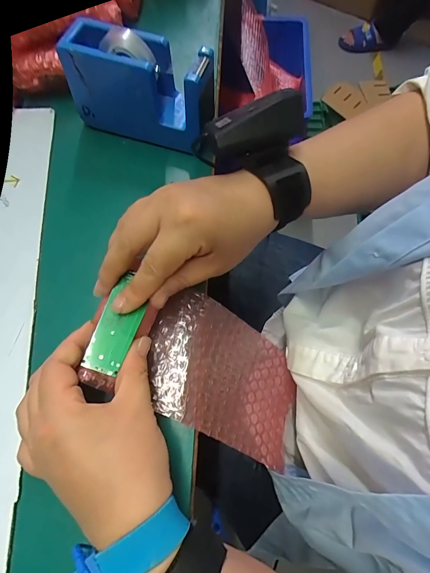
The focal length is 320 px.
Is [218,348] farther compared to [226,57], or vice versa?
[226,57]

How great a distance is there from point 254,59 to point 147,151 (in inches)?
37.06

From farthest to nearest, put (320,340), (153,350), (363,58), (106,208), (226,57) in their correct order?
1. (363,58)
2. (226,57)
3. (106,208)
4. (320,340)
5. (153,350)

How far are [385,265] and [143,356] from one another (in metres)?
0.180

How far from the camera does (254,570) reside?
0.627ft

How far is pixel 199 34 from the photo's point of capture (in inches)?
15.96

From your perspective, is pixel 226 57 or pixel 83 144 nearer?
pixel 83 144

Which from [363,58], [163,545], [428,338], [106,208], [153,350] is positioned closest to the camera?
[163,545]

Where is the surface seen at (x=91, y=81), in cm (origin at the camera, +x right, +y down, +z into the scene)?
(-11.2, -18.6, 29.3)

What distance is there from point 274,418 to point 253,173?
0.217 m

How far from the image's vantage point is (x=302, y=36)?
1.134 meters

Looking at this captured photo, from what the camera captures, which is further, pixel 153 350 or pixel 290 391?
pixel 290 391

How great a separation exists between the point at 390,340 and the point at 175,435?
0.525ft

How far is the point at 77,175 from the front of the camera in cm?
35.3

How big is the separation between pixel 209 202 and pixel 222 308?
102 millimetres

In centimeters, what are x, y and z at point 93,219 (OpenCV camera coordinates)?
(-14.1, -7.8, 37.5)

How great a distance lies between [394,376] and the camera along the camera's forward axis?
0.186m

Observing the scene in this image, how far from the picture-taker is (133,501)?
16.8 centimetres

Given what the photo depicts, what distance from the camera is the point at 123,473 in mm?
172

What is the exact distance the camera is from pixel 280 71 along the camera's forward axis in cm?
97.9

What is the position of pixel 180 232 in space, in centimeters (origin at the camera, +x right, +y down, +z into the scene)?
(-2.2, -3.4, 20.4)

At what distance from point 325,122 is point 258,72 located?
0.387 metres

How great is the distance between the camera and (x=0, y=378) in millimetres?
247
